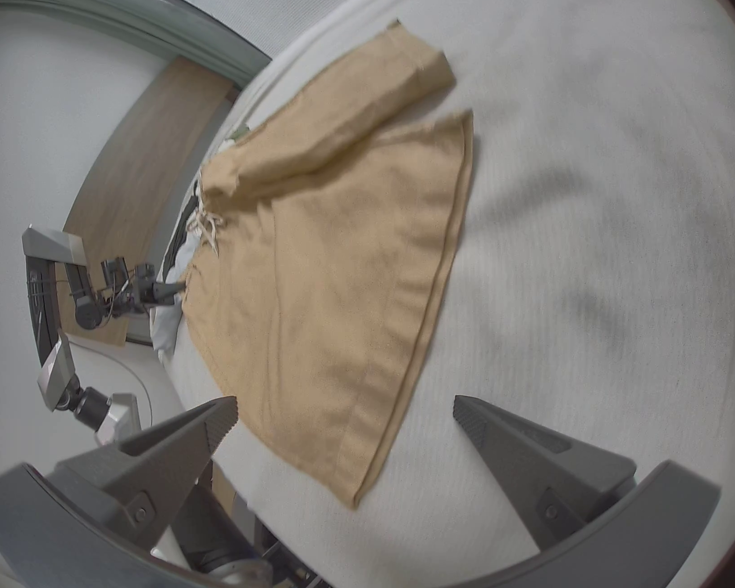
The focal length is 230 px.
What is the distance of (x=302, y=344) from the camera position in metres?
0.145

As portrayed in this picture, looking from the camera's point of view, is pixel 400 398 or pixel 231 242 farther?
pixel 231 242

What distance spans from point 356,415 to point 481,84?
21.5 centimetres

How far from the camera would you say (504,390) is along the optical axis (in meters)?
0.083

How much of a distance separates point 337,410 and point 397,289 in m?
0.071

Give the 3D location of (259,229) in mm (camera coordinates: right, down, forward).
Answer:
(-124, -74, 246)

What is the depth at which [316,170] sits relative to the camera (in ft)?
0.621

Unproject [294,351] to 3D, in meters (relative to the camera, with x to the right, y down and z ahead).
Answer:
(-0.048, 0.038, 0.149)

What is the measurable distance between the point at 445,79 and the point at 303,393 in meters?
0.236

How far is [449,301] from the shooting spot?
4.11 inches

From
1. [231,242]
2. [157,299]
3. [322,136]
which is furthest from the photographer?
[157,299]

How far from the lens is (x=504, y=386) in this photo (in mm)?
83

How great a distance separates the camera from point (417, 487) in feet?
0.301

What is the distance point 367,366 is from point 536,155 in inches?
5.25

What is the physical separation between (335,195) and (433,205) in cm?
7.8

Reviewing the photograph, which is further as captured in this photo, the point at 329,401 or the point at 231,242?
the point at 231,242

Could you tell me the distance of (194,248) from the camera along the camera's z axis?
43.0 centimetres

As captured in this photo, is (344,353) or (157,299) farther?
(157,299)

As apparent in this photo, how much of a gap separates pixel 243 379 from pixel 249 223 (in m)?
0.189

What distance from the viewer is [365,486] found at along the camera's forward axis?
0.103 metres

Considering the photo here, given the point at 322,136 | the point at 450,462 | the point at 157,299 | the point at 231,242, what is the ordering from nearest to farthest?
the point at 450,462 → the point at 322,136 → the point at 231,242 → the point at 157,299

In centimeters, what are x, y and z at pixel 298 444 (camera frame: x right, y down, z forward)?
(-4.2, 9.7, 13.1)

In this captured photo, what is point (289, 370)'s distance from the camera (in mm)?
149
